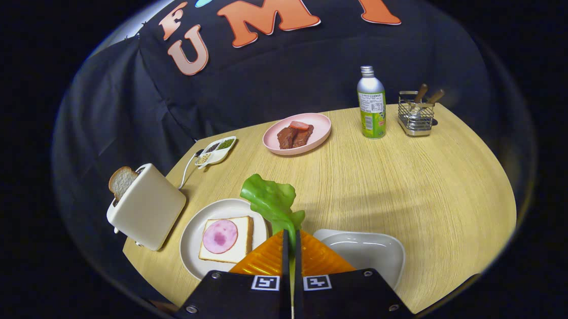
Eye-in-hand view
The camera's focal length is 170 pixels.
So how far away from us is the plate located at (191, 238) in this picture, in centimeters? ~27.2 cm.
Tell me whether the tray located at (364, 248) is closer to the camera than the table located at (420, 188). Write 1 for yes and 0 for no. 1
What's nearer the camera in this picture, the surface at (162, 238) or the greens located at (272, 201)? The greens located at (272, 201).
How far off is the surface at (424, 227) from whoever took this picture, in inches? ~6.3 in.
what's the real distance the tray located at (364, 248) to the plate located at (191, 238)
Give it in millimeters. ~322 mm.
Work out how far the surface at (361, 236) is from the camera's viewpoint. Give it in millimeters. ~187 mm.
